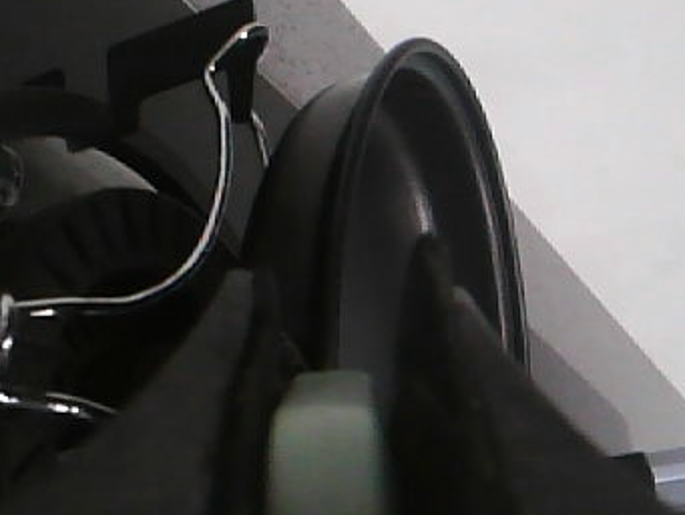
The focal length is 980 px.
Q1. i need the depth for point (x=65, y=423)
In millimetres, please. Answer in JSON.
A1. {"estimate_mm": 217}

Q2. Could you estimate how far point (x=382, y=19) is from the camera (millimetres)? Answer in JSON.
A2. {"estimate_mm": 516}

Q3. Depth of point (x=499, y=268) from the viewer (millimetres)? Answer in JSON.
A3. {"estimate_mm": 298}

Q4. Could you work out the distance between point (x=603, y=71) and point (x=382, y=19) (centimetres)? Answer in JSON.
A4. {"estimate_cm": 13.6}

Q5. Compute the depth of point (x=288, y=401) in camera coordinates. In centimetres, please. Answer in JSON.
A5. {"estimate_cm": 10.5}

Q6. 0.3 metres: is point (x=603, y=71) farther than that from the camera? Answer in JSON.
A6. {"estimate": true}

